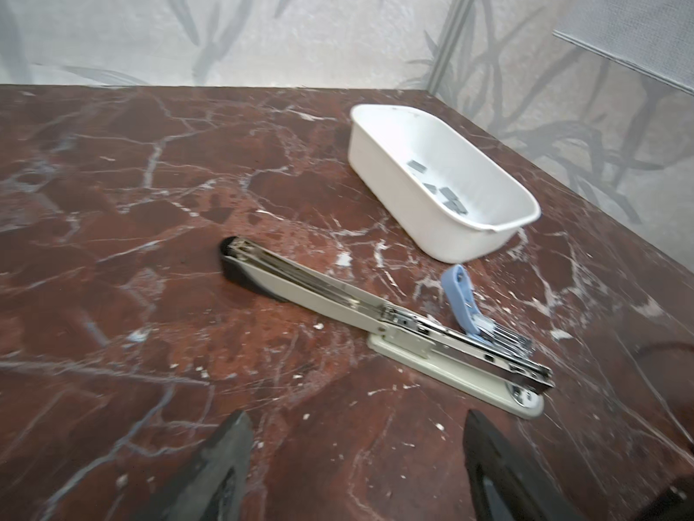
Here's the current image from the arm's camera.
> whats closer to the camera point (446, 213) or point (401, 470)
point (401, 470)
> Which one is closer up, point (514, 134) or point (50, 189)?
point (50, 189)
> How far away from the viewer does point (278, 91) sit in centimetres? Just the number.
51.6
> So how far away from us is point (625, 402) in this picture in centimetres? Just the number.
26.9
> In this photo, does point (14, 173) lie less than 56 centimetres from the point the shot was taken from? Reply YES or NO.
YES
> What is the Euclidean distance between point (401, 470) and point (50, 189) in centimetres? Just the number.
35.5
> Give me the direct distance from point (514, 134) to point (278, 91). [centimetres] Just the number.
56.6
